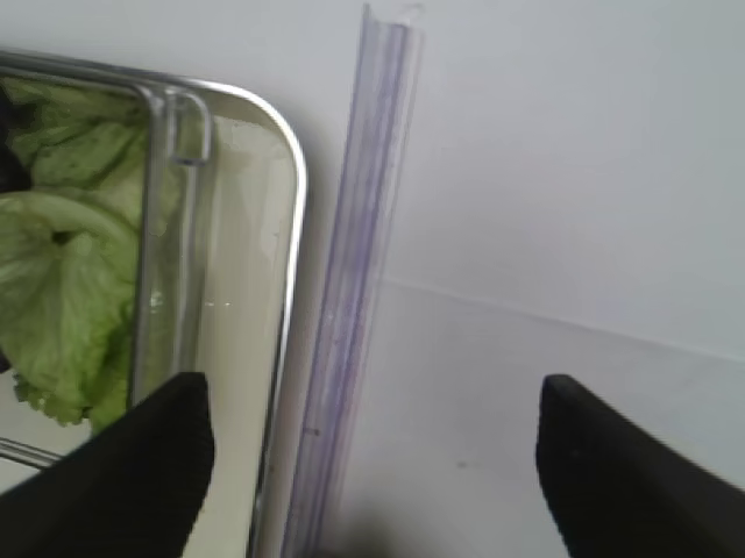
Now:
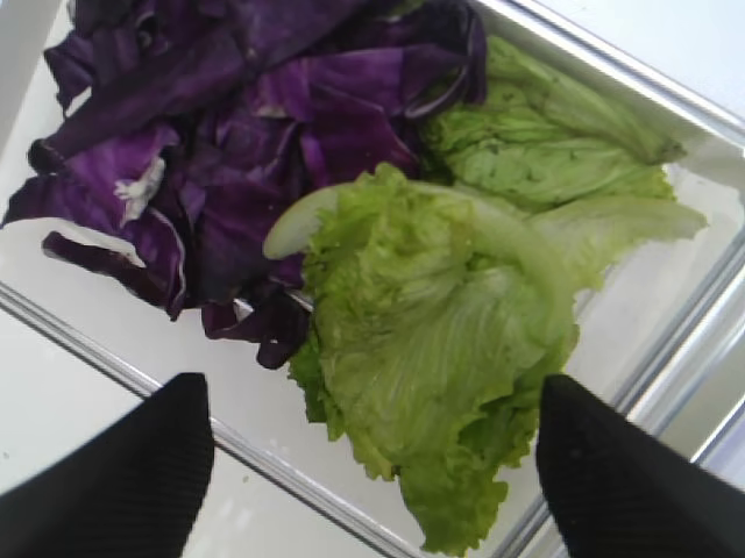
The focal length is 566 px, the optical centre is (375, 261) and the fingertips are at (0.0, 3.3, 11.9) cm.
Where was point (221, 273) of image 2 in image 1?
out of view
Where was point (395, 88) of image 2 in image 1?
out of view
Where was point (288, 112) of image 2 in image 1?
out of view
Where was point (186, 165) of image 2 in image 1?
out of view
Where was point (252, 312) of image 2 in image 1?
out of view
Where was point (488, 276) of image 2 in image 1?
[74, 245]
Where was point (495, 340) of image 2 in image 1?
[100, 290]
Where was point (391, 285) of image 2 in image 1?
out of view
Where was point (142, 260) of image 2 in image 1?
out of view
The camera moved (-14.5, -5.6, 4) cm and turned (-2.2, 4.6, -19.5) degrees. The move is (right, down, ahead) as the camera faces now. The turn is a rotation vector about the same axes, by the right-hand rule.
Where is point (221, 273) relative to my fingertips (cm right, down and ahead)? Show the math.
Match in image 1: out of view, so can't triangulate
Estimated depth ≈ 18.1 cm
Right of the camera = (x - centre x) * depth / focal length = (221 - 375) * 18.1 / 566 = -4.9 cm
Down from the camera = (y - centre y) * depth / focal length = (273 - 261) * 18.1 / 566 = 0.4 cm
From the fingertips = (right, down, depth) - fingertips = (-4.9, 0.4, 18.1) - (0.0, 3.3, 11.9) = (-4.9, -2.9, 6.2) cm
Between the fingers? no
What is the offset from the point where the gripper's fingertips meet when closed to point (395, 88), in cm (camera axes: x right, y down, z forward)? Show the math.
Match in image 1: out of view, so can't triangulate
Estimated depth ≈ 14.6 cm
Right of the camera = (x - centre x) * depth / focal length = (395 - 375) * 14.6 / 566 = 0.5 cm
Down from the camera = (y - centre y) * depth / focal length = (88 - 261) * 14.6 / 566 = -4.5 cm
From the fingertips = (right, down, depth) - fingertips = (0.5, -4.5, 14.6) - (0.0, 3.3, 11.9) = (0.5, -7.8, 2.7) cm
Between the fingers? no
